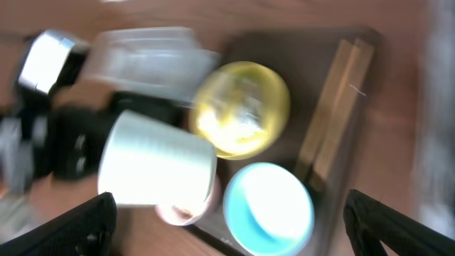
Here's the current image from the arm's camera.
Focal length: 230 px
Check: the yellow plate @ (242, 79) lies to the left of the end effector? Answer yes or no.
No
How far past the fingertips, in the pointing direction, is the yellow plate? I need it in m.
0.357 metres
